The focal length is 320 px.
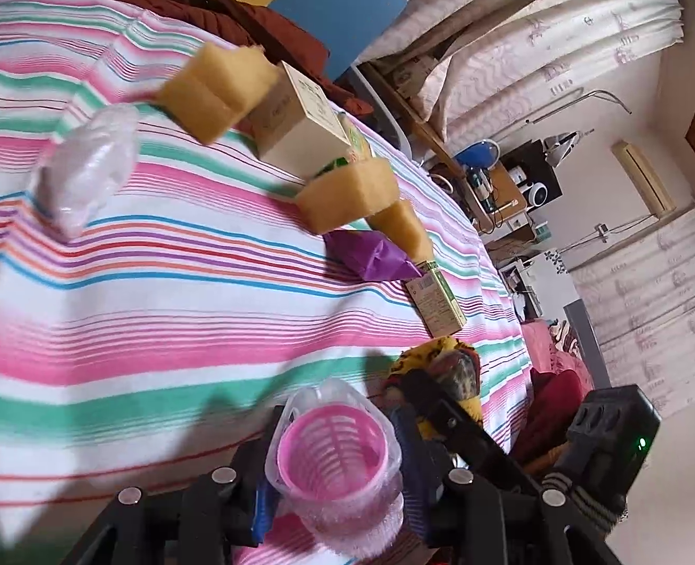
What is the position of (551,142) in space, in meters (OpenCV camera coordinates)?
(1.272, -0.934, 1.601)

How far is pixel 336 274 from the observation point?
0.706ft

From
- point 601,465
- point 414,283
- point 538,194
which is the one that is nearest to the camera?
point 601,465

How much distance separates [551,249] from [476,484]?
320.3 centimetres

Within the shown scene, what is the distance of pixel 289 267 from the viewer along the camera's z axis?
18.3 cm

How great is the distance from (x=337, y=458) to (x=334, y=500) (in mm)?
16

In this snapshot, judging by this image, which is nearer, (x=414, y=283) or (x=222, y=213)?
(x=222, y=213)

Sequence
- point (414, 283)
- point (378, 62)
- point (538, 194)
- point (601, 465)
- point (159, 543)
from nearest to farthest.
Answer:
point (159, 543) → point (601, 465) → point (414, 283) → point (378, 62) → point (538, 194)

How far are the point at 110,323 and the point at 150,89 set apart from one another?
0.592 feet

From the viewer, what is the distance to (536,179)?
2174 mm

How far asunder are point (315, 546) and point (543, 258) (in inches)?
123.43

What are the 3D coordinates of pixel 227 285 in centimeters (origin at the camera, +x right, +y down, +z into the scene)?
(-5.6, 0.0, 14.2)

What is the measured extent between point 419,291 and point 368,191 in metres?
0.127

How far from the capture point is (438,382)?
167 millimetres

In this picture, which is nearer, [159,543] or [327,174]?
[159,543]

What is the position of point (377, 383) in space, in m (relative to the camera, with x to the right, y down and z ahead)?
(0.018, 0.061, 0.188)

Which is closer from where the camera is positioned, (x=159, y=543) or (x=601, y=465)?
(x=159, y=543)

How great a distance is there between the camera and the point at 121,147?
100 millimetres

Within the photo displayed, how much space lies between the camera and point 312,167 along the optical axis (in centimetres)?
24.3

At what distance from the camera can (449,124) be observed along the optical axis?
1.528 m

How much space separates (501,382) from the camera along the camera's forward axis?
390 mm

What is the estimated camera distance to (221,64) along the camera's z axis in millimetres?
149

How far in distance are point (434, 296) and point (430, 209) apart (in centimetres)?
29.4
